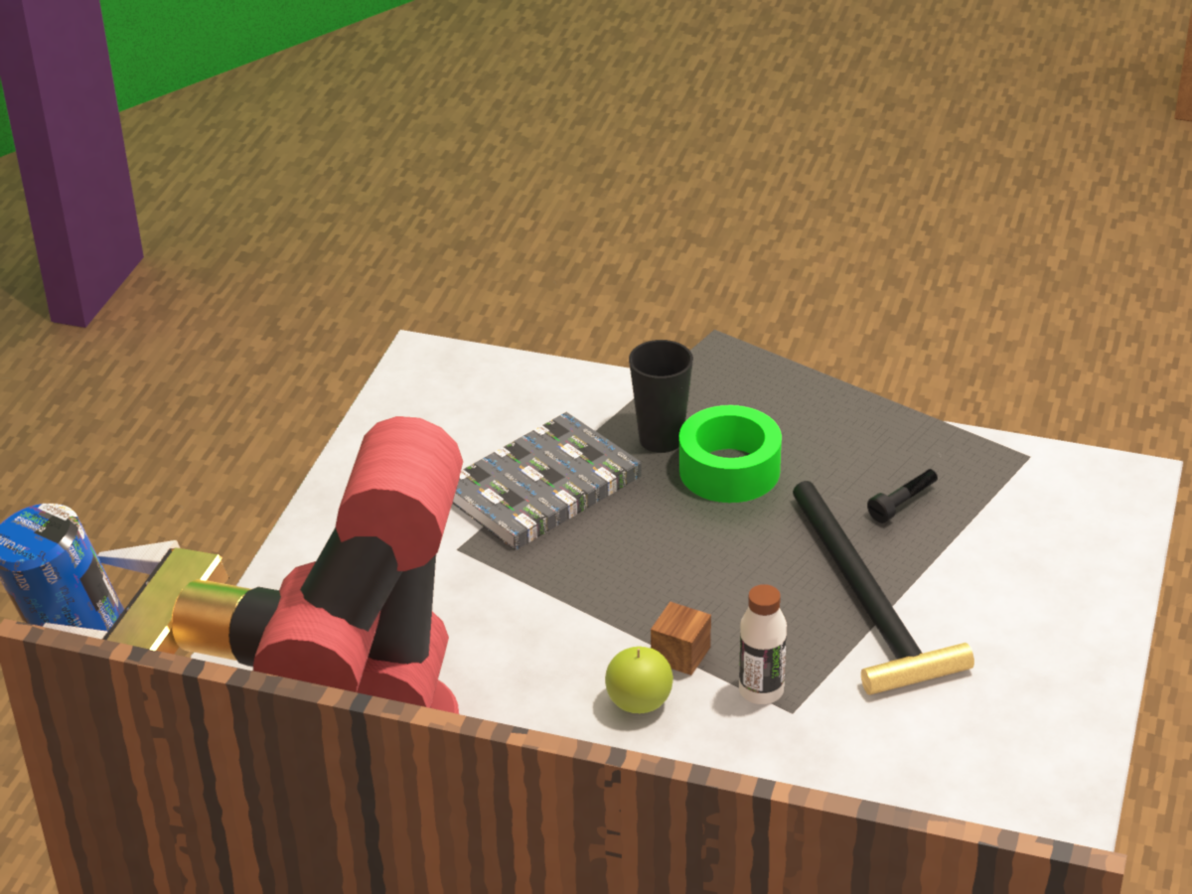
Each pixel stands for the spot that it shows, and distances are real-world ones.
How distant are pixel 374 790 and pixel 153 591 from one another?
1.106ft

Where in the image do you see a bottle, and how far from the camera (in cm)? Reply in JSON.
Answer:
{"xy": [762, 647], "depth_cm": 220.3}

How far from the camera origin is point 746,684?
88.34 inches

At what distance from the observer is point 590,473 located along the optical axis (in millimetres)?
2504

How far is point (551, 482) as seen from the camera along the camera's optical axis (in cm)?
249.4

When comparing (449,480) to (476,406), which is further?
(476,406)

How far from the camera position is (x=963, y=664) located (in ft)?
7.432

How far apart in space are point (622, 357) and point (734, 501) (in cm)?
166.0

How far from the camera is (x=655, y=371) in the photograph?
2556mm

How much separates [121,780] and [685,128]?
9.704ft

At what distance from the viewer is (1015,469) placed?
252.6cm

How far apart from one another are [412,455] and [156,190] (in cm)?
275.1

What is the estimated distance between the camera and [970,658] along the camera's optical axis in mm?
2266

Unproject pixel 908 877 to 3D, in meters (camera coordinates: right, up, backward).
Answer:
(0.242, -0.334, -1.784)

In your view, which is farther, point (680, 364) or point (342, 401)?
point (342, 401)

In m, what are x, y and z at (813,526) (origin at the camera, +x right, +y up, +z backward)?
(0.231, -0.085, -2.445)

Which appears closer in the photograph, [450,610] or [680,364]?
[450,610]

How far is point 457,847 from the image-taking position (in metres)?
1.929
